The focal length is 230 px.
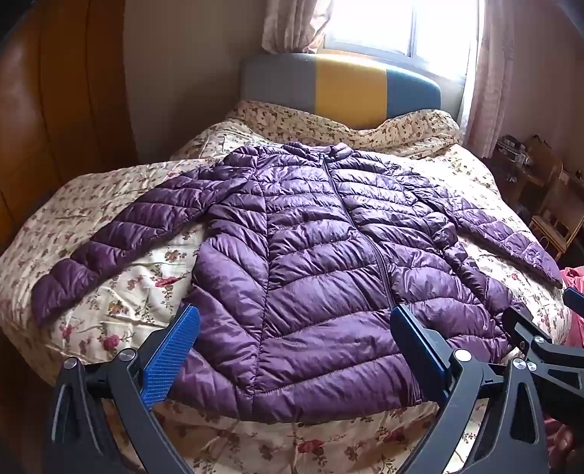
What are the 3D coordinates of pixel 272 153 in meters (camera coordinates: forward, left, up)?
(0.534, 0.048, 0.201)

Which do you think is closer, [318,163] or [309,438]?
[309,438]

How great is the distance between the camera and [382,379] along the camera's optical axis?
0.552ft

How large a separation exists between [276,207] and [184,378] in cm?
28.3

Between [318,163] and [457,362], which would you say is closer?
[457,362]

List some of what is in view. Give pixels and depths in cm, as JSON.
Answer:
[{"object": "purple jacket", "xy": [318, 253], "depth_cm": 28.8}]

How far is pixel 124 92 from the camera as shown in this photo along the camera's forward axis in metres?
1.13

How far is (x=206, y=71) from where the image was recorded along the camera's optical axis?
1.16 metres

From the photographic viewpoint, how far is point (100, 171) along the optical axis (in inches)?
43.03

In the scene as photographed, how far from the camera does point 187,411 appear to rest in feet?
0.56

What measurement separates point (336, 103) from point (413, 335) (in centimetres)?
118.9

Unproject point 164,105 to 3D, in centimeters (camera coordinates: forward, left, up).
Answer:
(128.0, 89.7, 93.3)

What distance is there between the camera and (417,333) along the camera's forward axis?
84 mm

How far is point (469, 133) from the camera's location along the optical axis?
1.12 meters

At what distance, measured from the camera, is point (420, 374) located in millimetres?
74

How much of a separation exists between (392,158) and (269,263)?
783mm

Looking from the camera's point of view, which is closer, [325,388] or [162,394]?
[162,394]

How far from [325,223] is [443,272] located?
189 millimetres
